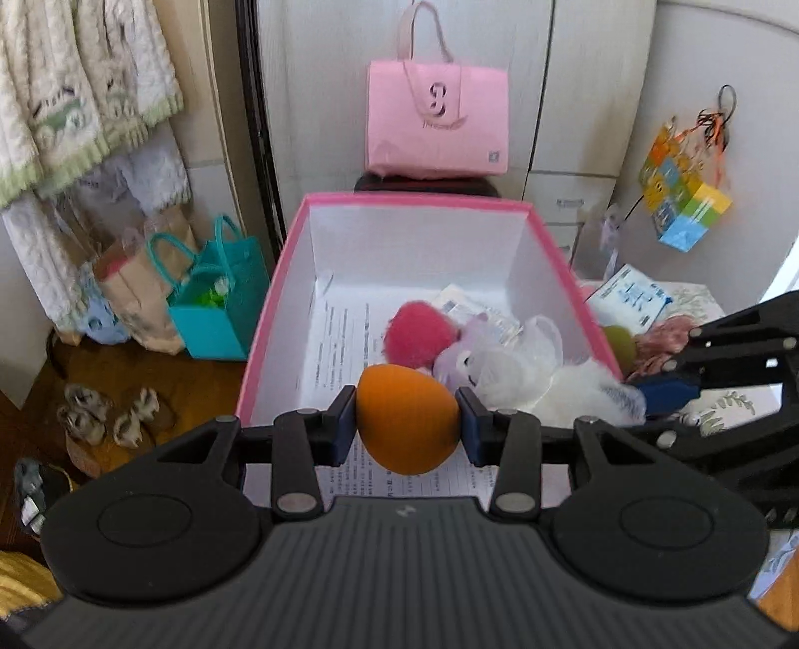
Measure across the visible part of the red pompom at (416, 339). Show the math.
Actual span ≈ 4.8 cm
Edge pixels: (391, 320), (438, 355)
Span in pixels = √((438 − 391)² + (355 − 320)²) = 59 px
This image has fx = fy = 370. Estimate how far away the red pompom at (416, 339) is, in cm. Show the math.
Depth = focal length × actual span ÷ span in pixels = 370 × 4.8 ÷ 59 = 30.1 cm
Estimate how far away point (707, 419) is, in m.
0.271
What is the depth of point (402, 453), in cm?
12.9
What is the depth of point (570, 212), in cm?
110.1
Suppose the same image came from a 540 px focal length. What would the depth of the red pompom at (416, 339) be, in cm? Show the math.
Depth = focal length × actual span ÷ span in pixels = 540 × 4.8 ÷ 59 = 43.9 cm
